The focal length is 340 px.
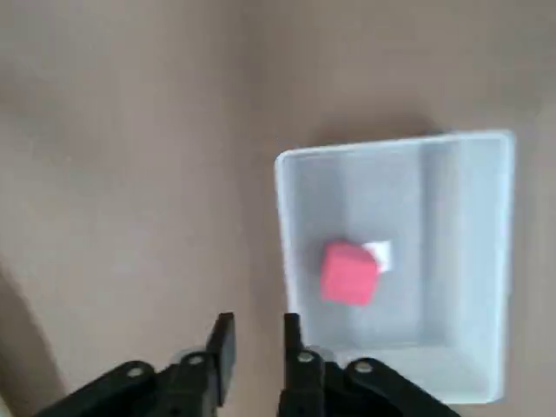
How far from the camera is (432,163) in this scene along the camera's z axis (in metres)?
0.45

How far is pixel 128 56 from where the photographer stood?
44.3 centimetres

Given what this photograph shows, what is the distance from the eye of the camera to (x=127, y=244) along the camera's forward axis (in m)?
0.50

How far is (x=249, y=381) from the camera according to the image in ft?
1.76

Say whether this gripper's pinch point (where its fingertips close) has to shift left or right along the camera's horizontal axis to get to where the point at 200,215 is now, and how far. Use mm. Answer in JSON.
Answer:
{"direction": "left", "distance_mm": 105}

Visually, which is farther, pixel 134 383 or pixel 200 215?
pixel 200 215

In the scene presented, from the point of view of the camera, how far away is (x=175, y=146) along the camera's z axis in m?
0.47

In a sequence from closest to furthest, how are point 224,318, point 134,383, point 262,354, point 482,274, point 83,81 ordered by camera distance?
point 134,383, point 224,318, point 482,274, point 83,81, point 262,354

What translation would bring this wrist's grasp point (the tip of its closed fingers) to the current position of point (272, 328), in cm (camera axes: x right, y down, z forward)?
(-0.2, 12.8, 36.0)

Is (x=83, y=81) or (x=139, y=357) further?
(x=139, y=357)

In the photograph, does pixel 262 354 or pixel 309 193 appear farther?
pixel 262 354

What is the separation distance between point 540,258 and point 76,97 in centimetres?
68.4

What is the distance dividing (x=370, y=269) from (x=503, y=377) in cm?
30.2

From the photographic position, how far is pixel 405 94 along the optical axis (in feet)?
1.42

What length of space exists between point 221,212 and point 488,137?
338 mm

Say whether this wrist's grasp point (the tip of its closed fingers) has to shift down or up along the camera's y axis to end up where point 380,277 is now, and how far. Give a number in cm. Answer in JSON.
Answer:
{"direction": "down", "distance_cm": 4.4}

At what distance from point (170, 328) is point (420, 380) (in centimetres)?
37.1

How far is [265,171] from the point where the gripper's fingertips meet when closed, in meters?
0.33

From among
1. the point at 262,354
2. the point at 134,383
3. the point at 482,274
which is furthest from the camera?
the point at 262,354

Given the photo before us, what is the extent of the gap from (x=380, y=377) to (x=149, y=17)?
0.49 m

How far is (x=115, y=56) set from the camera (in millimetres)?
445

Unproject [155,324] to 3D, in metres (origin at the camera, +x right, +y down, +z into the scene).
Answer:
(-0.195, 0.180, 0.526)

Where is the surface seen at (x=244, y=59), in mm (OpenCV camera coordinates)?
(-45, -196, 436)

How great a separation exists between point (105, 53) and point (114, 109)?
0.239 ft

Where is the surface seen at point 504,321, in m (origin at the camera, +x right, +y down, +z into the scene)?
(0.331, 0.164, 0.490)

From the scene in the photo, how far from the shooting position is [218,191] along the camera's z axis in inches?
18.69

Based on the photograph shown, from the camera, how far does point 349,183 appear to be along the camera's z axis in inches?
18.19
